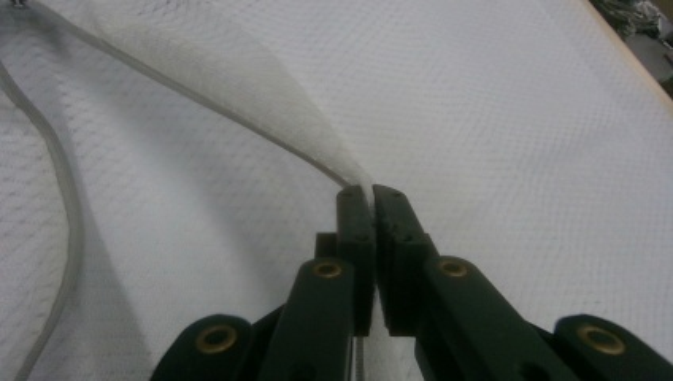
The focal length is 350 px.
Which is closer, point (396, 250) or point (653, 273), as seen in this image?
point (396, 250)

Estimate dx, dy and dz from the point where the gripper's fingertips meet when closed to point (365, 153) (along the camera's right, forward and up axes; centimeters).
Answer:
(0.8, 8.4, 2.8)

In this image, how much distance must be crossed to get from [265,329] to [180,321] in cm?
10.0

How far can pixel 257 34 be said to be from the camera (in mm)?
206

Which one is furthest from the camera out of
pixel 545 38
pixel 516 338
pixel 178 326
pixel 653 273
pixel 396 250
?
pixel 545 38

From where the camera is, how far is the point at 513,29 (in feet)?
0.91

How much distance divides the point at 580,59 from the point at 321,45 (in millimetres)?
227

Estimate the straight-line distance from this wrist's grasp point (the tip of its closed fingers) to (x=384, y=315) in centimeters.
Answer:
3.9

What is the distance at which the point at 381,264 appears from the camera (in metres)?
0.09

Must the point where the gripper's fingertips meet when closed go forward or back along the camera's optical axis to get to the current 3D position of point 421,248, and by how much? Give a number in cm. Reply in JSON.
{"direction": "back", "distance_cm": 3.7}

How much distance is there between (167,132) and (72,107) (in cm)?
4.2

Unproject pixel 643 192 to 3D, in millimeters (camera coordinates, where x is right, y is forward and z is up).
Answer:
(224, 250, -2)

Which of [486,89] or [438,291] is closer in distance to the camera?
[438,291]

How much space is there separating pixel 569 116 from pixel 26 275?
0.33 m

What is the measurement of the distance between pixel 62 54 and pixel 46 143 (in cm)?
4.7

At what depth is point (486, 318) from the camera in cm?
5.5

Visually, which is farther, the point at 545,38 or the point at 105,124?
the point at 545,38

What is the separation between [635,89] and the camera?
293mm

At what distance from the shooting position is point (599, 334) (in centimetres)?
5.4

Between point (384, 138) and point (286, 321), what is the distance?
0.16 m

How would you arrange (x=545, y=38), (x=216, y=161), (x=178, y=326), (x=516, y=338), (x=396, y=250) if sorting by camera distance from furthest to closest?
(x=545, y=38) → (x=216, y=161) → (x=178, y=326) → (x=396, y=250) → (x=516, y=338)

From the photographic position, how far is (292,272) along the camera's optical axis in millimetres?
160

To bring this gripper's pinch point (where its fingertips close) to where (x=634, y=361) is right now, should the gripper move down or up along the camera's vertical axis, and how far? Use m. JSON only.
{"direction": "down", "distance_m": 0.018}

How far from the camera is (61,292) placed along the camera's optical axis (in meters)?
0.13

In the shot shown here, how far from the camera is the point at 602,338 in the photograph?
0.176 feet

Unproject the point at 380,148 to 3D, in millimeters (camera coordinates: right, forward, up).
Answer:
(26, 201, 24)

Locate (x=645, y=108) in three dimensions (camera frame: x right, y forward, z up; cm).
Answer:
(25.9, 28.6, 6.8)
